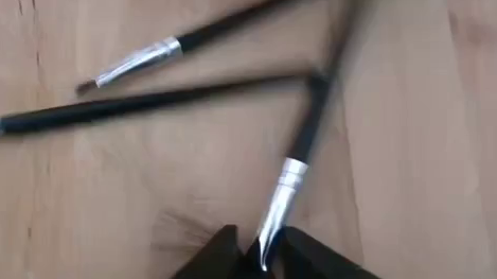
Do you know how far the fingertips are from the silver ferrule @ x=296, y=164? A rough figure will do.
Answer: About 3 centimetres from the silver ferrule @ x=296, y=164.
